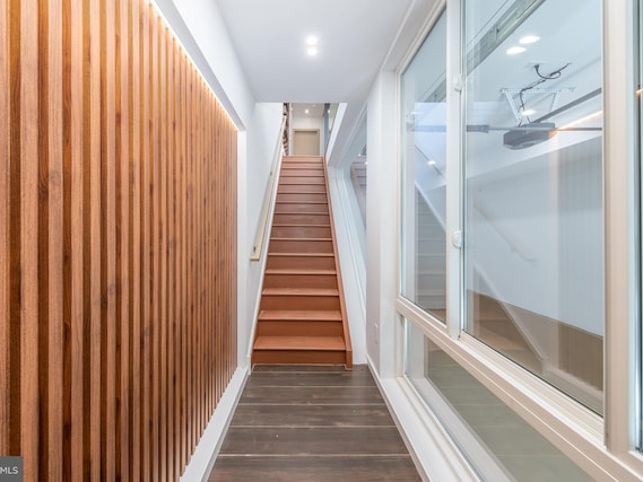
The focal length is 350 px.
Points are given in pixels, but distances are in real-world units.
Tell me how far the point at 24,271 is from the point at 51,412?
33 centimetres

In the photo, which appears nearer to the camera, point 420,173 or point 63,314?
point 63,314

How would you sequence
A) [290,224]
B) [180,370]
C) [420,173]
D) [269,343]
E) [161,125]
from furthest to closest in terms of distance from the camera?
[290,224] → [269,343] → [420,173] → [180,370] → [161,125]

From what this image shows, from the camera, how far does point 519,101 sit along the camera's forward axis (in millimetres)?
1307

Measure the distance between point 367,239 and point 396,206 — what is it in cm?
68

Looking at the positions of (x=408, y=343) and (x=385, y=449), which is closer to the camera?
(x=385, y=449)

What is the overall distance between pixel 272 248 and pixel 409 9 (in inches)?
123

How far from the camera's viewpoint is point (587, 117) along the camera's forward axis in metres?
1.01

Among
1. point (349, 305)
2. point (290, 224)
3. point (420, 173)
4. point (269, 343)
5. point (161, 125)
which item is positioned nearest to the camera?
point (161, 125)

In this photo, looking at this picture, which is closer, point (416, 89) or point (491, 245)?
point (491, 245)

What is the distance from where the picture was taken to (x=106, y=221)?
98cm

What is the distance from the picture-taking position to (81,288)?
34.4 inches

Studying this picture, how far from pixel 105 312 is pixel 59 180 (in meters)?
0.40

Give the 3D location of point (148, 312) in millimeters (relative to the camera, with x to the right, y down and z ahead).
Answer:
(-628, 258, 1255)

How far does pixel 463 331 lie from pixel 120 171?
1.61 m

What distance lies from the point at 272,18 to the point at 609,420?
2.29m

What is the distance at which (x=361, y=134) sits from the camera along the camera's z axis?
4464mm

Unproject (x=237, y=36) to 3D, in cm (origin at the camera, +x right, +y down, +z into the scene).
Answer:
(-53, -130, 222)

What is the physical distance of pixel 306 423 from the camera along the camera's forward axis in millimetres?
2252

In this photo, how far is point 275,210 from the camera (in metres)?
5.31

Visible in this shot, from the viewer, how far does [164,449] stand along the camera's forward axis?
1384mm

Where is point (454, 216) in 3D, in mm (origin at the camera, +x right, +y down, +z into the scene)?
(668, -125, 1809)

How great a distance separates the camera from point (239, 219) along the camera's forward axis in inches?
115
